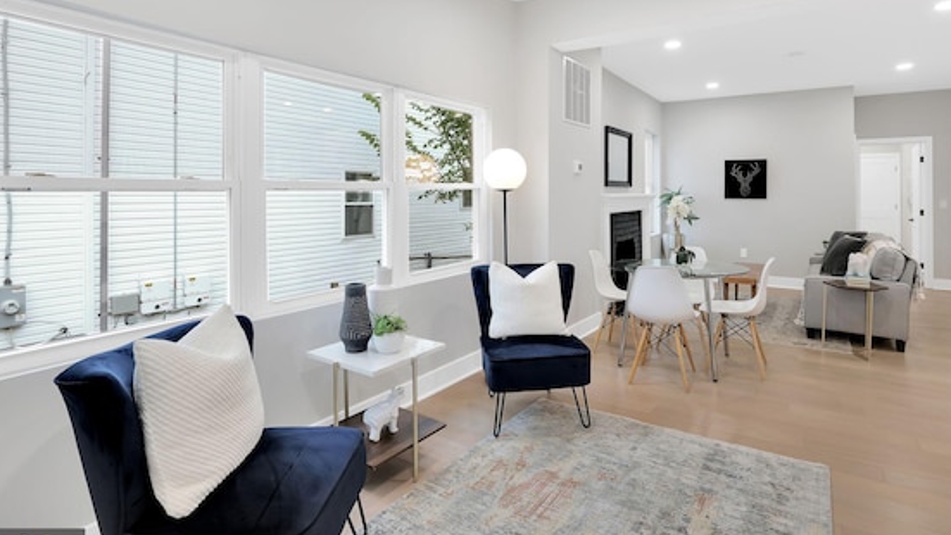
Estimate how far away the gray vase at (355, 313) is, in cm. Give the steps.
Opposite edges: (356, 282), (355, 353)
Actual size ≈ 35.2 cm
Size in the image = √((356 - 355)² + (353 - 282)²) = 71 px
Focal length ≈ 500 px
Distance from the camera = focal length × actual size / size in the image = 500 × 35.2 / 71 = 247.9 cm
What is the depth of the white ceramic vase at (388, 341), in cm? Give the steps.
Opposite edges: (370, 345), (405, 340)
Actual size ≈ 17.3 cm
Size in the image = √((405 - 370)² + (345 - 340)²) = 35 px
Distance from the camera = focal length × actual size / size in the image = 500 × 17.3 / 35 = 247.1 cm
